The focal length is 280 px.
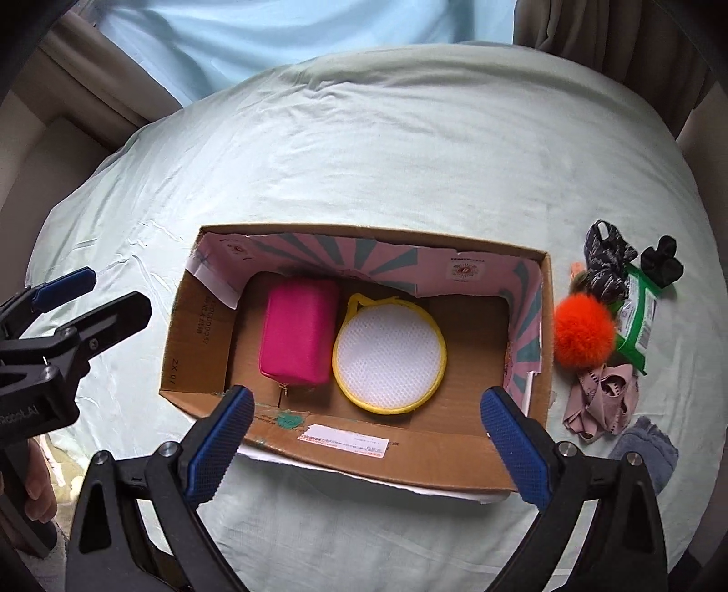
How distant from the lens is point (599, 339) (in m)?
0.184

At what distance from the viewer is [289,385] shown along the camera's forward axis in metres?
0.278

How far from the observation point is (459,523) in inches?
8.10

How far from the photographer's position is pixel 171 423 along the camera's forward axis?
0.300 metres

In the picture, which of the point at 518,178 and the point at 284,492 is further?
the point at 518,178

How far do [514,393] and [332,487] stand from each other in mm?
196

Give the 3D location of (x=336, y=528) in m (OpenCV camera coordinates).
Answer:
(-0.031, 0.229, 0.228)

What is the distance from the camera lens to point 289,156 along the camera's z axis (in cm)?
37.1

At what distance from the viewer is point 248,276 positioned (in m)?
0.307

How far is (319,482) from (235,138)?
0.578 meters

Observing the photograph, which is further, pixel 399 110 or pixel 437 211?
pixel 399 110

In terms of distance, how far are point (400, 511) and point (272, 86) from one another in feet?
2.532

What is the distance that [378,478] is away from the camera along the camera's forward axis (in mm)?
153

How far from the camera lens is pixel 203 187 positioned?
40.3 cm

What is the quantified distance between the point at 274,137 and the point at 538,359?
0.487 metres

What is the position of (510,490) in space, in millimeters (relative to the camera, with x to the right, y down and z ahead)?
(92, 113, 132)

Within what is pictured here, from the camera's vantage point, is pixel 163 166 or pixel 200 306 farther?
pixel 163 166

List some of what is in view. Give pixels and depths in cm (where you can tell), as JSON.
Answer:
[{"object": "grey sock", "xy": [645, 448]}, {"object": "open cardboard box", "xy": [373, 444], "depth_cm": 19.6}, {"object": "pale green bedsheet", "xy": [364, 159], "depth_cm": 33.6}, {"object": "patterned dark band", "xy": [608, 259]}, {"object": "green wipes packet", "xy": [637, 312]}, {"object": "pink zip pouch", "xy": [298, 332], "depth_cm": 25.1}]
